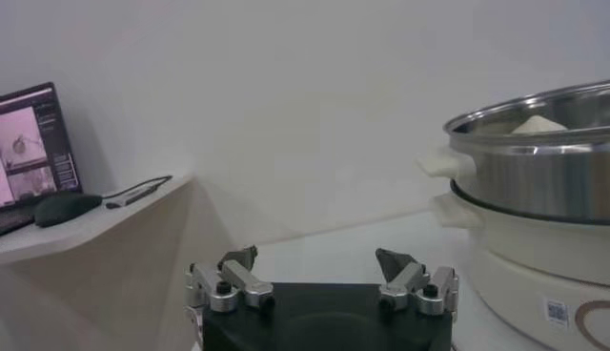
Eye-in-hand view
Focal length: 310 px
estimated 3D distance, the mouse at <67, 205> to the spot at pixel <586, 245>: 68.4cm.
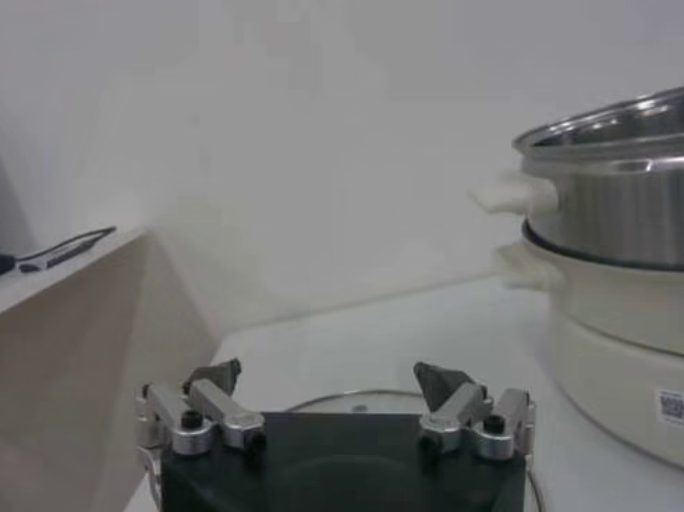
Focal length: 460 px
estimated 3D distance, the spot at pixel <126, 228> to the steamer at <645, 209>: 66.9cm.
